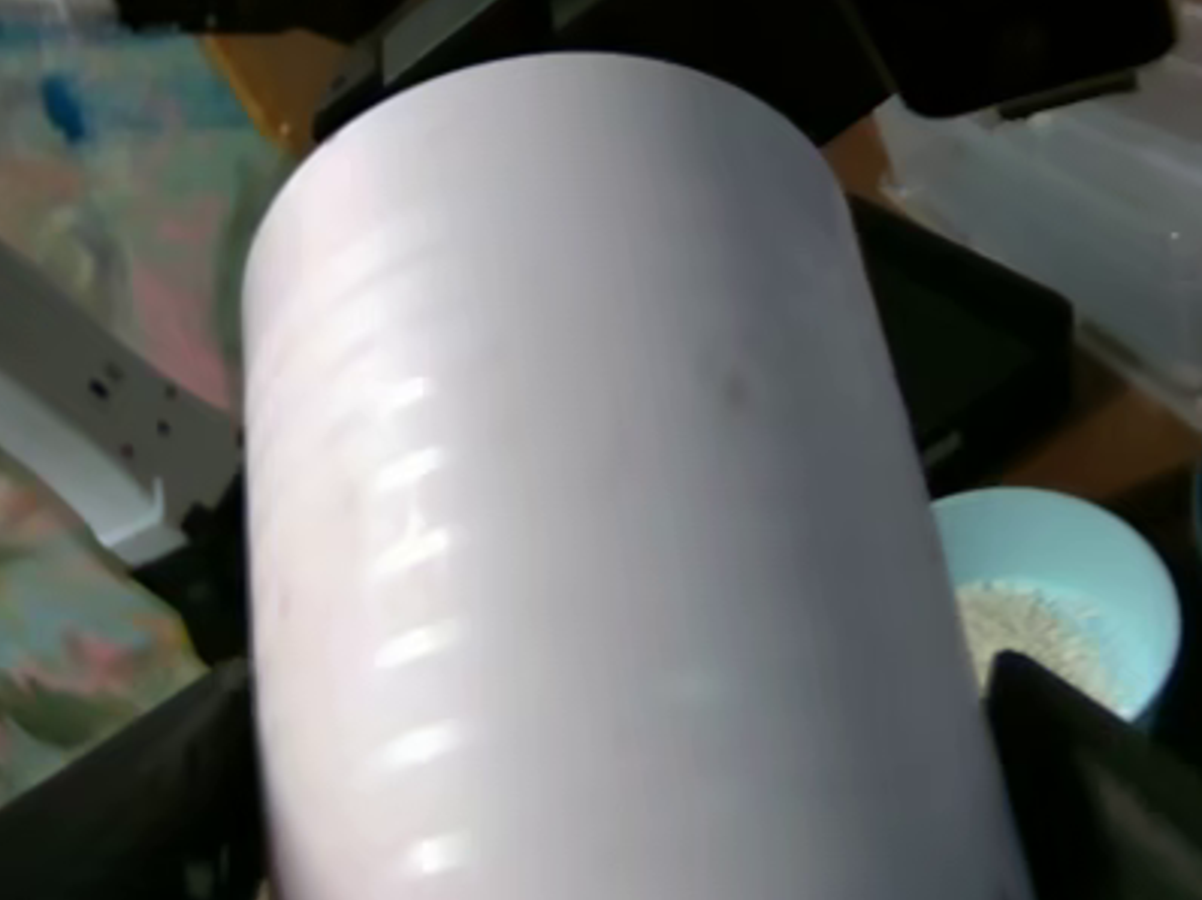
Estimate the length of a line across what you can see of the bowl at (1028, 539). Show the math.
Real span ≈ 9.5 cm
Edges: (964, 493), (1172, 658)
Span in pixels = √((1172 - 964)² + (658 - 493)²) = 265 px
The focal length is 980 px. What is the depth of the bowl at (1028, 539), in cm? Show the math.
Depth = focal length × real span / span in pixels = 980 × 9.5 / 265 = 35.1 cm
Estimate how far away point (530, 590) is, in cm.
7.5
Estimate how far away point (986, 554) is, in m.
0.398
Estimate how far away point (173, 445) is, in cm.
42.8
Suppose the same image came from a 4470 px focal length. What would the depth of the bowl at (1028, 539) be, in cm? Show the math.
Depth = focal length × real span / span in pixels = 4470 × 9.5 / 265 = 160.2 cm
